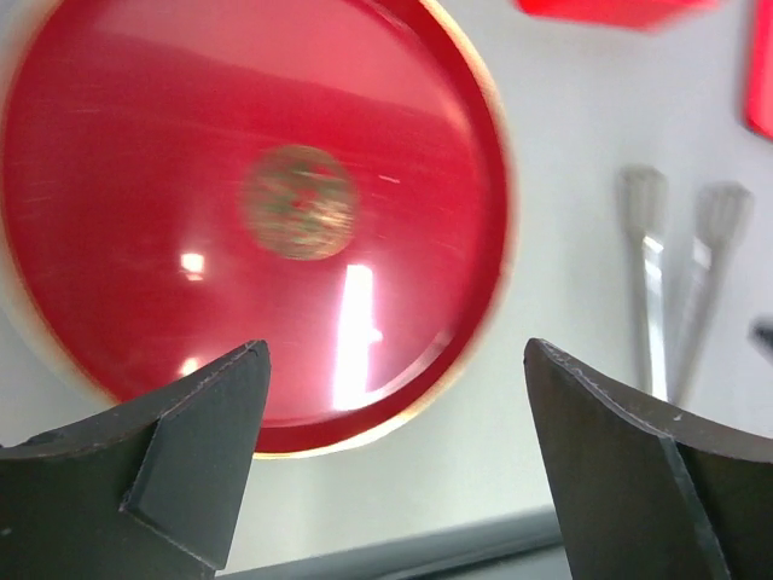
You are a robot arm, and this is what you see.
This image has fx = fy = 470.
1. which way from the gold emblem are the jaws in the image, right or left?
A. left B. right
B. right
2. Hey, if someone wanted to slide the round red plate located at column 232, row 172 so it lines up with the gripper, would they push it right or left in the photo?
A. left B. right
B. right
